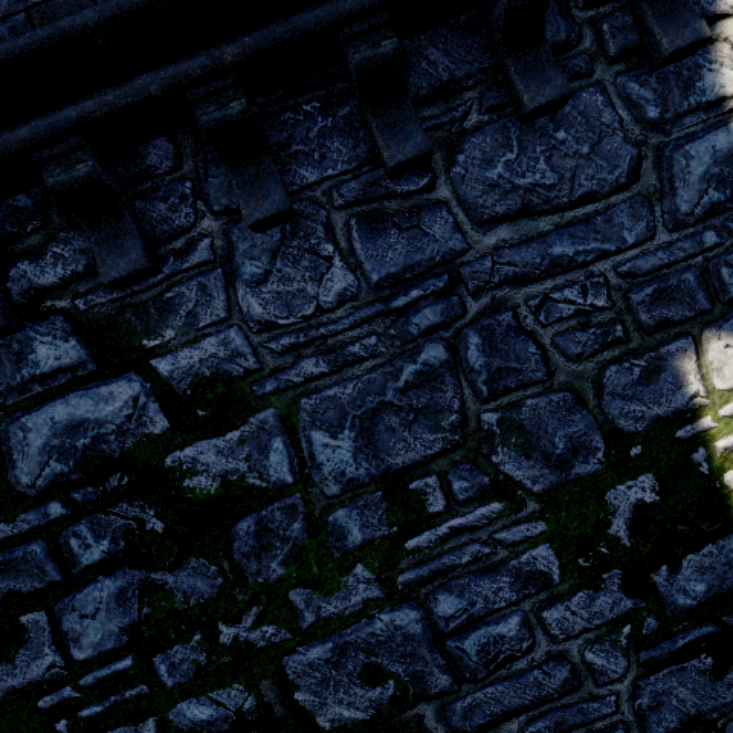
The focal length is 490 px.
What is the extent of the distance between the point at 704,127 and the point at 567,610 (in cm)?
362

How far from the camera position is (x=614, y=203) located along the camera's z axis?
3369mm

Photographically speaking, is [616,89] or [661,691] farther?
[661,691]

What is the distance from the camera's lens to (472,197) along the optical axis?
11.1 ft

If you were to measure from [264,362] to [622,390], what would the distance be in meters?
2.57

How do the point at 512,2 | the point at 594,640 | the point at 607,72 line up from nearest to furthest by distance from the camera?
the point at 512,2 → the point at 607,72 → the point at 594,640

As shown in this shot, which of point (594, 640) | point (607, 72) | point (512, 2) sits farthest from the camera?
point (594, 640)

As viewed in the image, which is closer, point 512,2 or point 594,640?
point 512,2

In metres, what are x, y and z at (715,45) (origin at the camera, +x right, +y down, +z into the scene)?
(2.46, -2.27, 3.28)

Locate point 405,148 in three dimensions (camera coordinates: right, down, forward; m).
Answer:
(0.26, -1.43, 3.15)

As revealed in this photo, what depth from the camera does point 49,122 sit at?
2923 millimetres

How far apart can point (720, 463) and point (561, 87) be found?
9.51 ft

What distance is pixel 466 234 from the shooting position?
339 centimetres

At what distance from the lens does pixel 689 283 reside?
3407 mm

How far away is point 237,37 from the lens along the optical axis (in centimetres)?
290

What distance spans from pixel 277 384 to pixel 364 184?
152 centimetres

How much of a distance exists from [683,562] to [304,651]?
2.87m

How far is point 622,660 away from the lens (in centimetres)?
362

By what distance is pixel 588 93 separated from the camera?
3.31 m

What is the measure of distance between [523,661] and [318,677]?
151 centimetres

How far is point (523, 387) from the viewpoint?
3467 mm

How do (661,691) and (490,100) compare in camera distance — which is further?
(661,691)

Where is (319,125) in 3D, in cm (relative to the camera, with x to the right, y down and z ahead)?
(-31, -166, 334)
